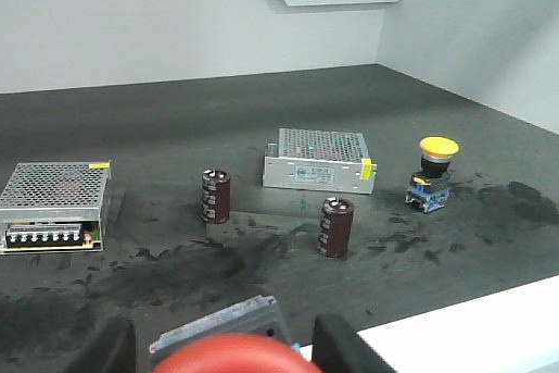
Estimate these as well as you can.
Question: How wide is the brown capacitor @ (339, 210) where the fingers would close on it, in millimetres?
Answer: I'd estimate 27 mm.

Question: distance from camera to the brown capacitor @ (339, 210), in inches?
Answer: Roughly 19.5 in.

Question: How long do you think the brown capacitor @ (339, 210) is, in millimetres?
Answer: Roughly 55 mm.

